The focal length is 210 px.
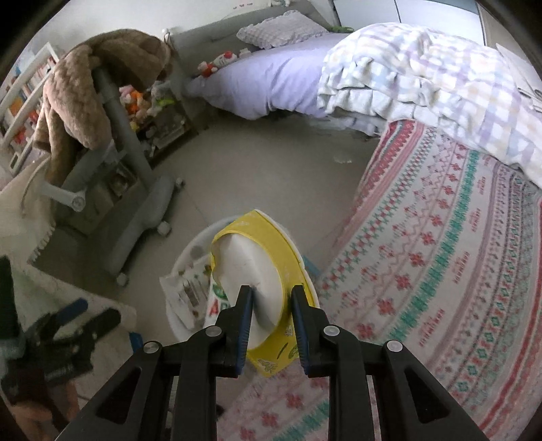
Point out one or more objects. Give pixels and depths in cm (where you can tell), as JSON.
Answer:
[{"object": "white bin", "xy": [189, 257], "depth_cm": 28.5}, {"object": "brown blanket", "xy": [88, 88]}, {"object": "checked quilt", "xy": [422, 75]}]

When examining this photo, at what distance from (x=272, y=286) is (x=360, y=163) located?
28.19 inches

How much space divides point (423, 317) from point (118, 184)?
169.3cm

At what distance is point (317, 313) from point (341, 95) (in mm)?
402

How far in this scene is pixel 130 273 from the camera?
0.773m

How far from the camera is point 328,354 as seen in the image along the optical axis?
0.226 feet

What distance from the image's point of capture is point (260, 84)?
24.45 inches

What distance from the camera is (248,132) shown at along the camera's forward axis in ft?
3.490

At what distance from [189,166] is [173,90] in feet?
2.050

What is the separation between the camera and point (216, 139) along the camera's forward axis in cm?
116.1

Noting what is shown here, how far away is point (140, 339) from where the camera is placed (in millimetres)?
563

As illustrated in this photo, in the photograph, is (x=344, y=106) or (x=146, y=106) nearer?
(x=344, y=106)

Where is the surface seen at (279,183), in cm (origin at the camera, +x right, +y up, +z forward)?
(2.7, 20.1, 74.6)

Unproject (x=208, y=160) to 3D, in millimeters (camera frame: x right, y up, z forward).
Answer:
(-348, 421, 1037)

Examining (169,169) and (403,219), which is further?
(169,169)

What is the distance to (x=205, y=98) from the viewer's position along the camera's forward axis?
0.997 metres

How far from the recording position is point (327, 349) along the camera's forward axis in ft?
0.234

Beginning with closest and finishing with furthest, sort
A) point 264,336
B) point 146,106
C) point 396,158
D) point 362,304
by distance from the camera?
1. point 264,336
2. point 362,304
3. point 396,158
4. point 146,106
